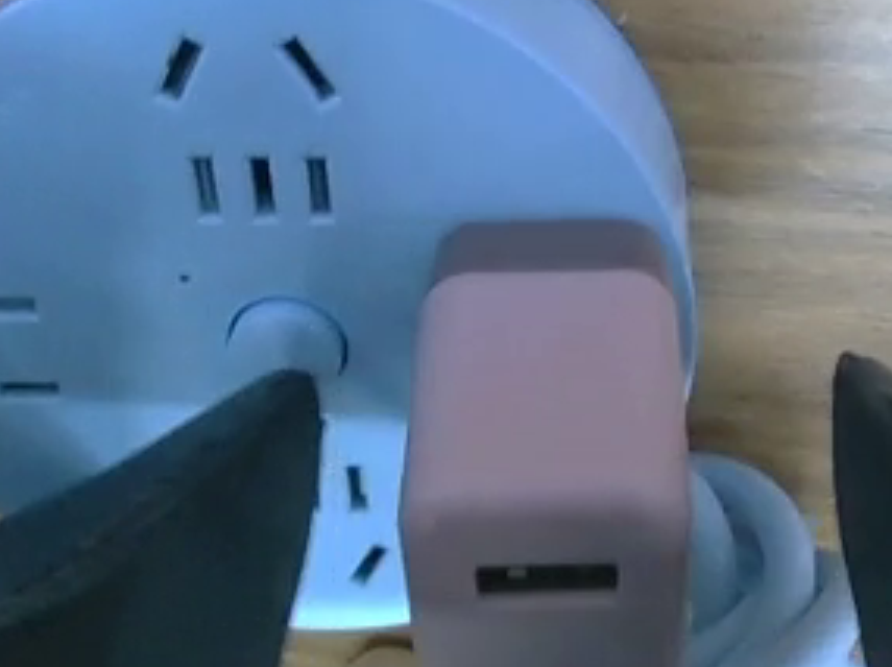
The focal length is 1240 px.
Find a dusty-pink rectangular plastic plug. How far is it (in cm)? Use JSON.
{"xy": [543, 483], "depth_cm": 10.2}
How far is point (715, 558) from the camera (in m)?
0.178
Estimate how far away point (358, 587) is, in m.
0.166
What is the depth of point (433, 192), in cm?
13.7
